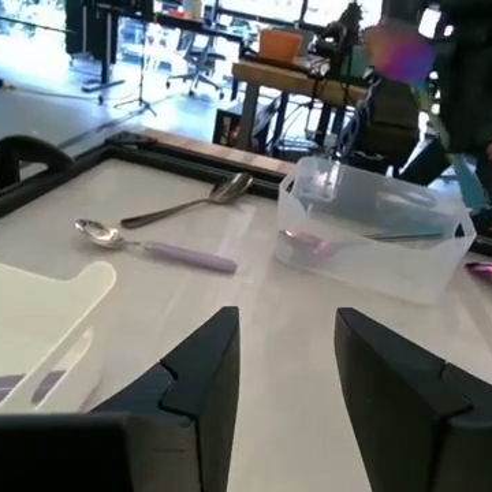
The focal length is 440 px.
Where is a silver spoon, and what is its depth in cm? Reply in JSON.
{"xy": [104, 237], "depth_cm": 43.3}
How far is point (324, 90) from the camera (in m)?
1.79
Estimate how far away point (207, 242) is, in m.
0.49
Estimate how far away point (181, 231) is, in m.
0.50
